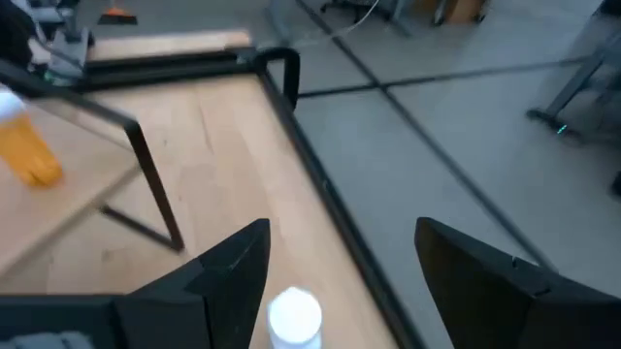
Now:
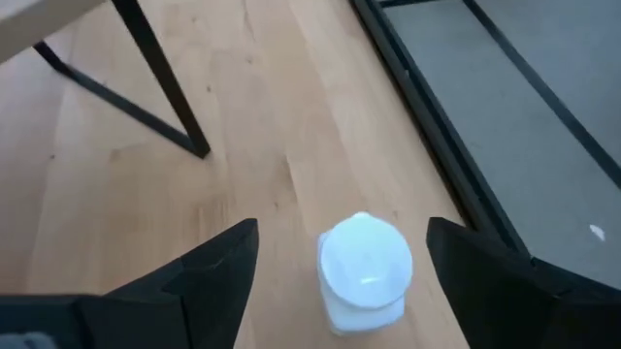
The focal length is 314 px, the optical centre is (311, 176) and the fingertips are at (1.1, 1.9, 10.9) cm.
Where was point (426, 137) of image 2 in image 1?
[344, 235]
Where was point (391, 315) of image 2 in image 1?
out of view
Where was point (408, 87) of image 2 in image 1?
[328, 195]
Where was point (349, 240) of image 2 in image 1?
[285, 305]
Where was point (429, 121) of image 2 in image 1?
[343, 222]
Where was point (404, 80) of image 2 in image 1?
[324, 189]
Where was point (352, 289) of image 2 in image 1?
[288, 333]
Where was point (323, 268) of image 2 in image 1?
[271, 323]
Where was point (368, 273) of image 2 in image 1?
[296, 323]
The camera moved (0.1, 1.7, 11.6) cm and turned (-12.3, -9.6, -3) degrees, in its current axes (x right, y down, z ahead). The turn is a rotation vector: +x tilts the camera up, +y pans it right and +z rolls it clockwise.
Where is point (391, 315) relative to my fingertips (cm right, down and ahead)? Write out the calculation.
In image 1: out of view, so can't triangulate
Depth by eye: about 13.9 cm
Right of the camera = (x - centre x) * depth / focal length = (391 - 311) * 13.9 / 314 = 3.5 cm
Down from the camera = (y - centre y) * depth / focal length = (315 - 176) * 13.9 / 314 = 6.2 cm
Offset = (right, down, depth) - fingertips = (3.5, 6.2, 13.9) - (1.1, 1.9, 10.9) = (2.4, 4.3, 3.0) cm
Is that point where the fingertips would close? no
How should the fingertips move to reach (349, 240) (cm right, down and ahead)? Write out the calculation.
In image 1: (285, 305)
Lens distortion: small
With the camera's turn undone = (285, 305) rotated by (12.3, 9.6, 3) degrees = (333, 231)
Shift in x = 333 - 349 = -16 px
Pixels from centre = 333 - 311 = 22 px
Depth = (focal length * move right - pixels from centre * move ahead) / shift = (314 * 0.1 - 22 * 11.6) / (-16) = (31.4 - 255.2) / (-16) = -223.8 / (-16) = 14.0 cm
Right of the camera = (x - centre x) * depth / focal length = (349 - 311) * 14.0 / 314 = 1.7 cm
Down from the camera = (y - centre y) * depth / focal length = (240 - 176) * 14.0 / 314 = 2.9 cm
Offset = (right, down, depth) - fingertips = (1.7, 2.9, 14.0) - (1.1, 1.9, 10.9) = (0.6, 1.0, 3.1) cm
Is that point where the fingertips would close? no
